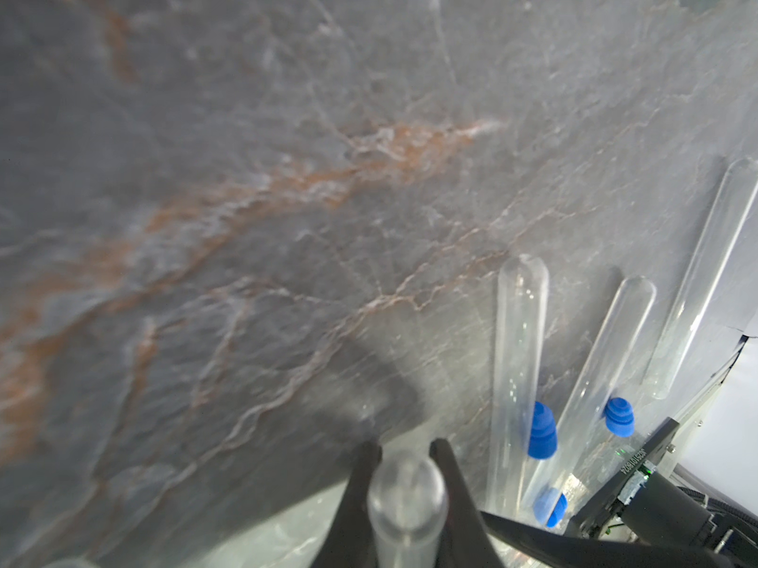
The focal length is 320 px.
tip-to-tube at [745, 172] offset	Right: 6.7 inches, then up: 2.4 inches, then forward: 3.8 inches.
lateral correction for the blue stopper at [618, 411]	Right.
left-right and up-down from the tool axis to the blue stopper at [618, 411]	Right: 5.4 inches, then down: 2.7 inches.
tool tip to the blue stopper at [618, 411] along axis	3.1 inches.
